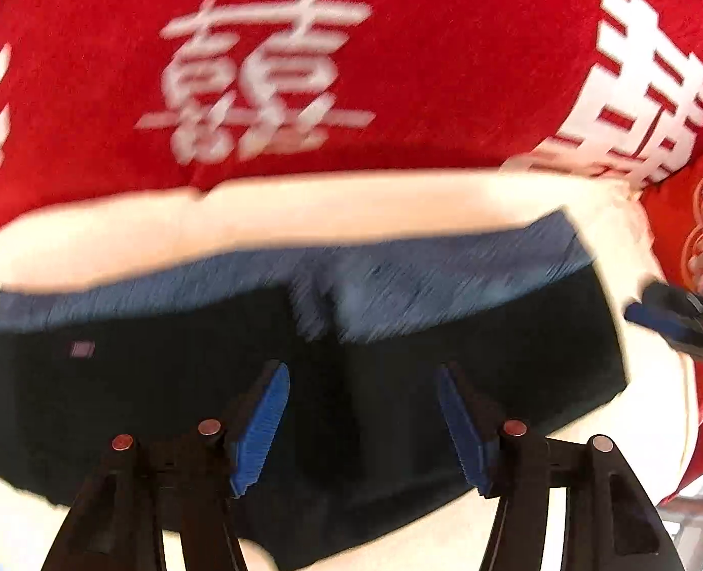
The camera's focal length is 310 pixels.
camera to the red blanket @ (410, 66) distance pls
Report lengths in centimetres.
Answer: 18.0
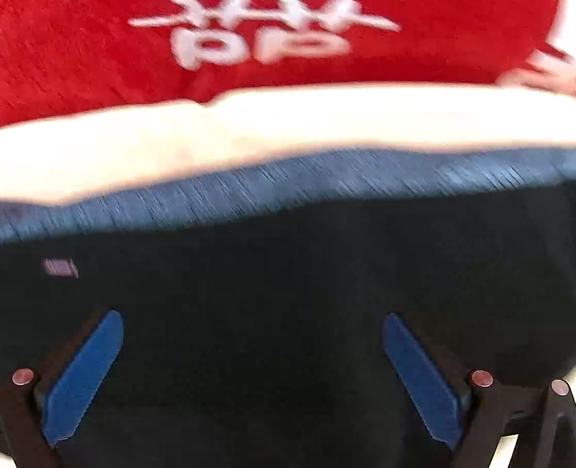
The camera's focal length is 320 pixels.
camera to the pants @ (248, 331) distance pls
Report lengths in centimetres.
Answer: 15.7
